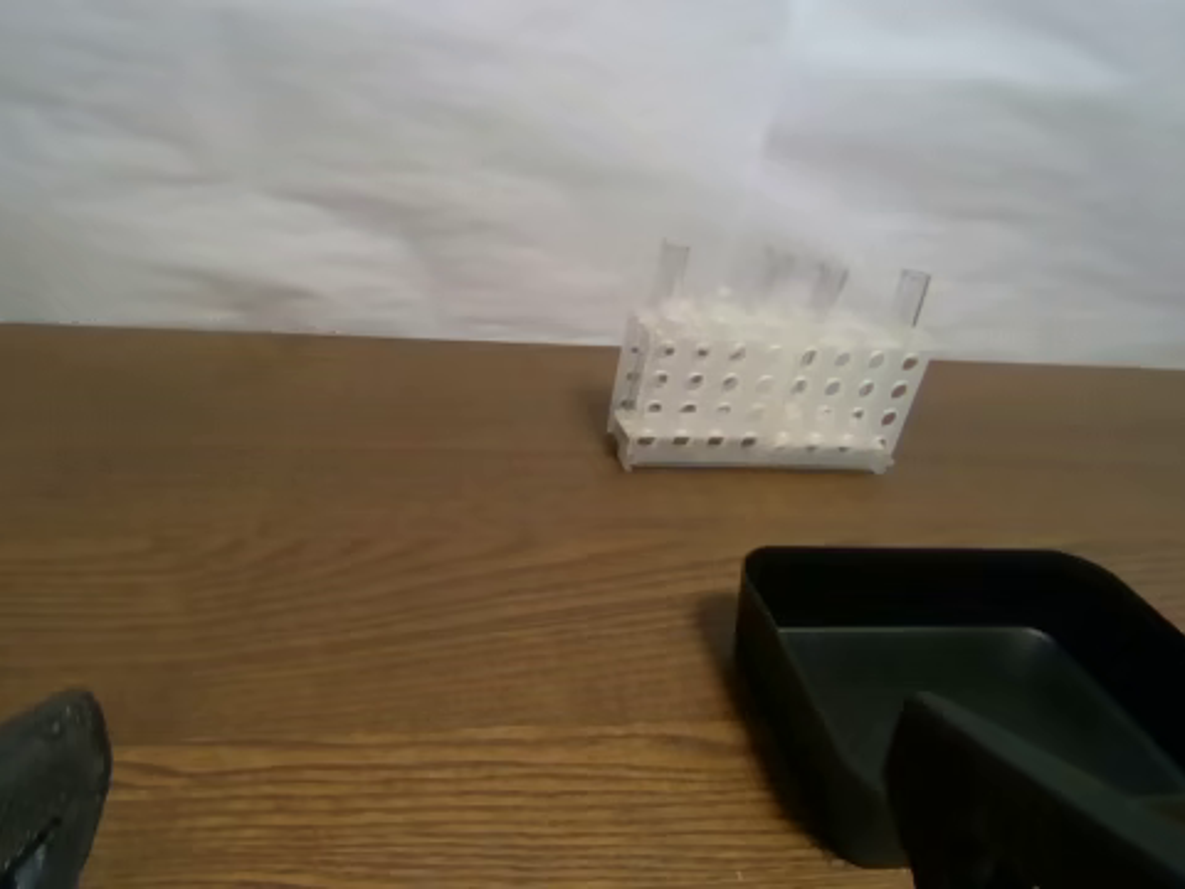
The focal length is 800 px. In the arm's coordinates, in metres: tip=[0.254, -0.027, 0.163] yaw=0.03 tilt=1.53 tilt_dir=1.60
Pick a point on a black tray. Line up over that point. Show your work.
Black tray: pixel (1010, 630)
Spot straight below the gripper: below the image
Error right in the image ≈ 0.263 m
Error up in the image ≈ 0.234 m
Image right, in the arm's axes = (cos(yaw), sin(yaw)) = (cos(0.03), sin(0.03)) = (1.000, 0.030)
Image up, in the arm's axes = (-sin(yaw), cos(yaw)) = (-0.030, 1.000)
Move = error right × image right + error up × image up = 0.263 × (1.000, 0.030) + 0.234 × (-0.030, 1.000) = (0.256, 0.242) m
New position = tip + move = (0.254, -0.027) + (0.256, 0.242) = (0.510, 0.215) m
Distance to move = √(0.256² + 0.242²) = 0.352 m
Lined up before the move (within 0.02 m)? 0.352 ≥ 0.02, so no
